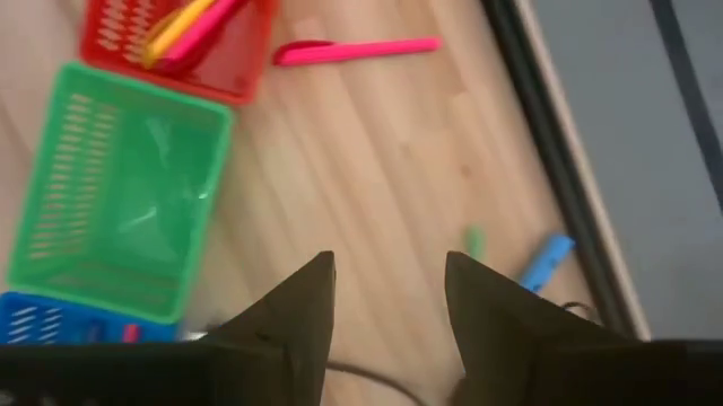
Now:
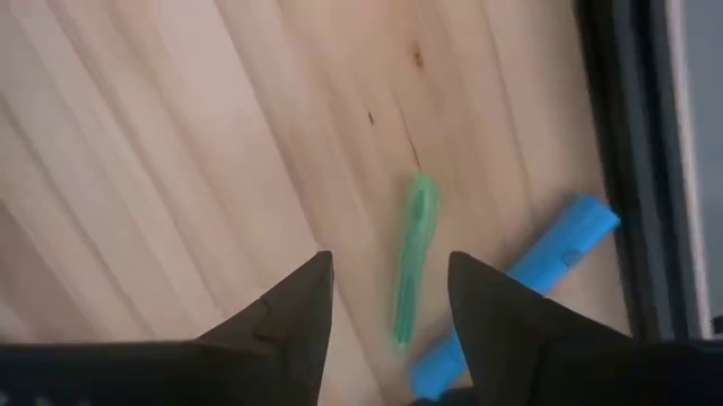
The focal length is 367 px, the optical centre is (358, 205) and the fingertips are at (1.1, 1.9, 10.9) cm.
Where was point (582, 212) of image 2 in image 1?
[555, 240]
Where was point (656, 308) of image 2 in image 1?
[601, 288]
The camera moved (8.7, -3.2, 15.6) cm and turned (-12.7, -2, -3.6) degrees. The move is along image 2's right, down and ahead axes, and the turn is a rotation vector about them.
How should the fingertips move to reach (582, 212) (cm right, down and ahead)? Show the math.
In image 1: (555, 240)
Lens distortion: small
Without the rotation = (555, 240) rotated by (12.7, 2, 3.6) degrees = (572, 171)
Shift in y = 171 - 212 = -41 px
Pixels from centre = 171 - 205 = -34 px
Depth = (focal length * move down - pixels from centre * move ahead) / shift = (367 * (-3.2) - (-34) * 15.6) / (-41) = (-1174.4 - (-530.4)) / (-41) = -644 / (-41) = 15.7 cm
Right of the camera = (x - centre x) * depth / focal length = (582 - 358) * 15.7 / 367 = 9.6 cm
Down from the camera = (y - centre y) * depth / focal length = (212 - 205) * 15.7 / 367 = 0.3 cm
From the fingertips = (right, down, depth) - fingertips = (9.6, 0.3, 15.7) - (1.1, 1.9, 10.9) = (8.5, -1.6, 4.8) cm
Between the fingers? no
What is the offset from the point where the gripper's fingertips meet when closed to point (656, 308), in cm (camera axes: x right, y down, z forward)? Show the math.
In image 1: (601, 288)
Lens distortion: small
Without the rotation = (601, 288) rotated by (12.7, 2, 3.6) degrees = (609, 222)
Shift in y = 222 - 308 = -86 px
Pixels from centre = 222 - 205 = 17 px
Depth = (focal length * move down - pixels from centre * move ahead) / shift = (367 * (-3.2) - 17 * 15.6) / (-86) = (-1174.4 - 265.2) / (-86) = -1439.6 / (-86) = 16.7 cm
Right of the camera ≈ 13.8 cm
Down from the camera ≈ 4.8 cm
From the fingertips = (right, down, depth) - fingertips = (13.8, 4.8, 16.7) - (1.1, 1.9, 10.9) = (12.7, 2.9, 5.8) cm
Between the fingers? no
